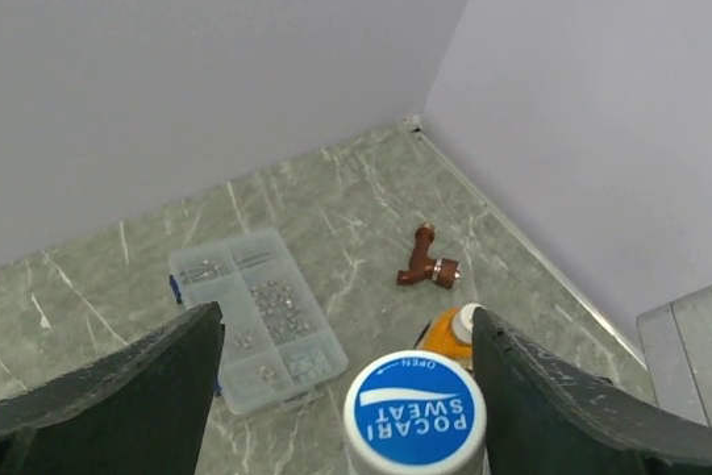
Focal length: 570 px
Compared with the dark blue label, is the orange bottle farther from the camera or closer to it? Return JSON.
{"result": "farther"}
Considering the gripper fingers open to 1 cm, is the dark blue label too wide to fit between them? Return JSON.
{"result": true}
